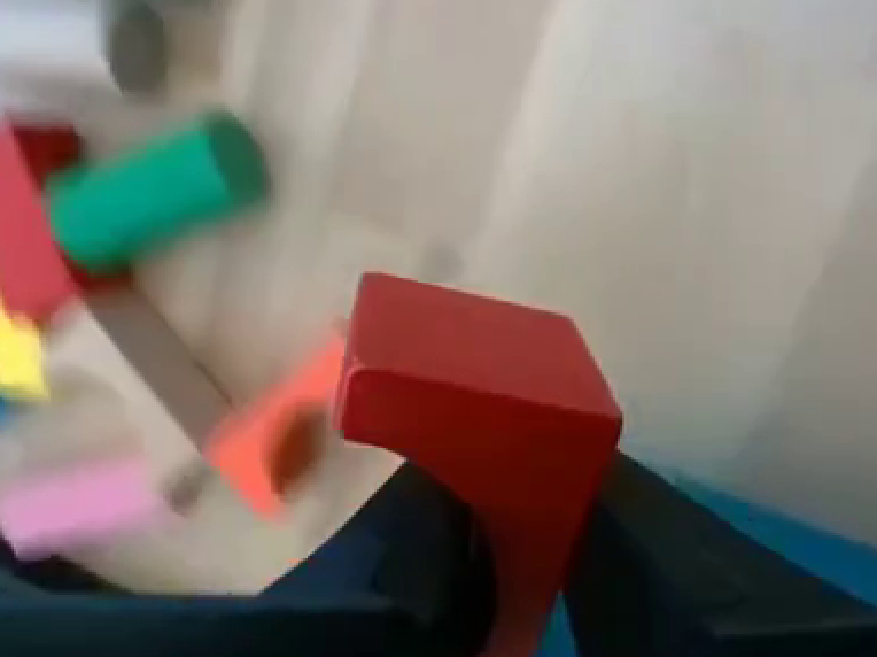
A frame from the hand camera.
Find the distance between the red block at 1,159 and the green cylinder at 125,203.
44 mm
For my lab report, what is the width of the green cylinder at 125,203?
27 mm
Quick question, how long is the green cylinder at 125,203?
66 mm
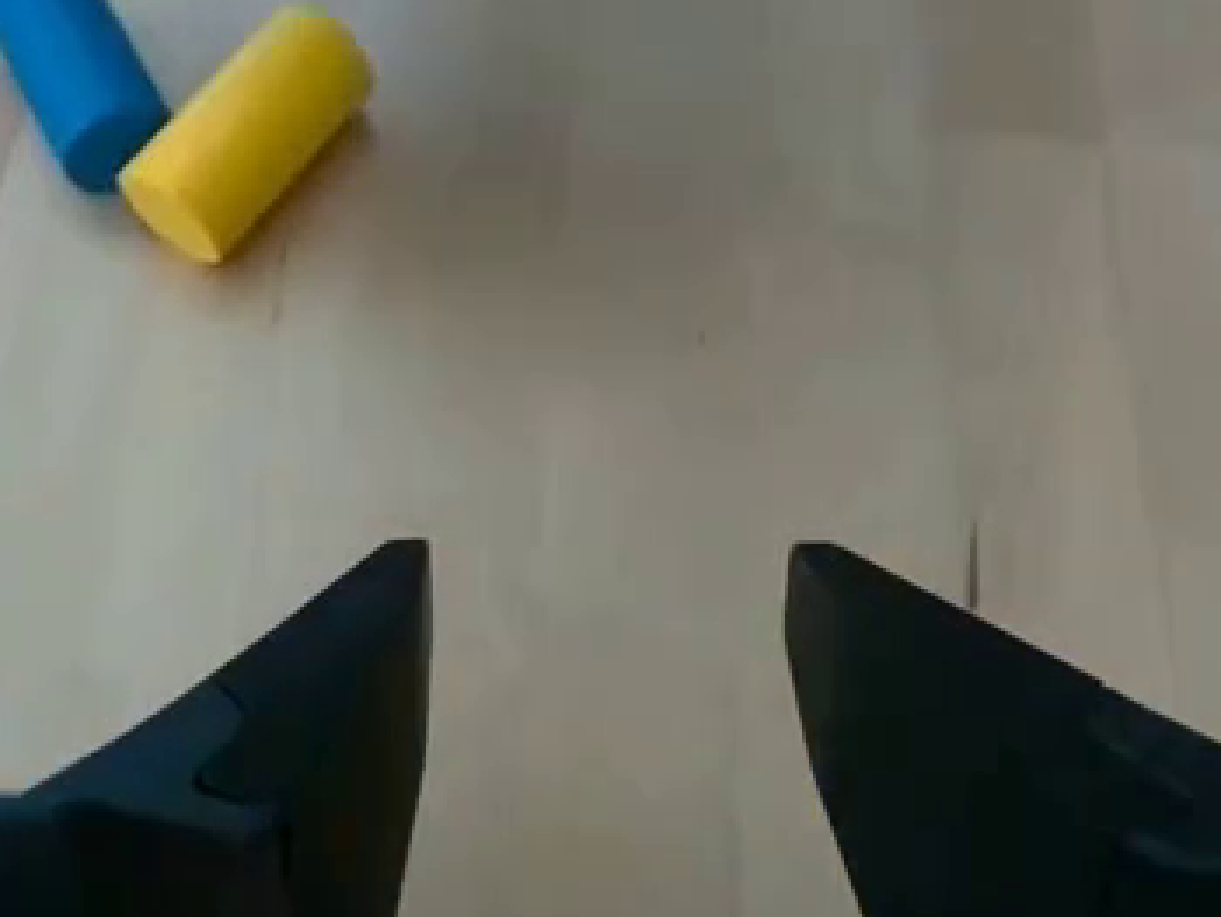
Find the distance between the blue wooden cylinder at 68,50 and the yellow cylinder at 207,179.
48 mm
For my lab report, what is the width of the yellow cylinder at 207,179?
29 mm
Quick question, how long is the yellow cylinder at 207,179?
66 mm
